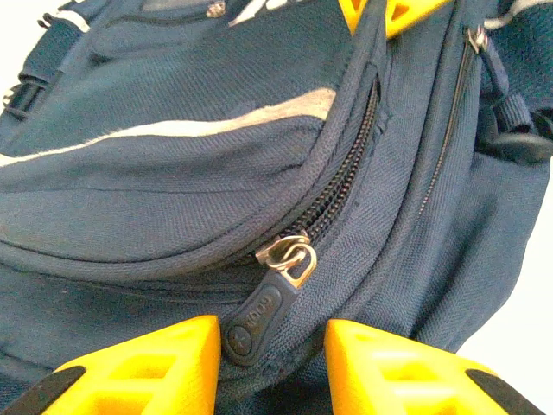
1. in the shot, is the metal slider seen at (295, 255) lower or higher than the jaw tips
Higher
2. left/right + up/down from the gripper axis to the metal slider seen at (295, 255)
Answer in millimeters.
Right: 6 millimeters / up: 21 millimeters
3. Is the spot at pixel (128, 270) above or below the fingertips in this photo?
Above
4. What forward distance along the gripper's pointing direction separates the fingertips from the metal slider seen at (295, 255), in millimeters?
8 millimeters
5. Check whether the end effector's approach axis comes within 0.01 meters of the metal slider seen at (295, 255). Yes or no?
No
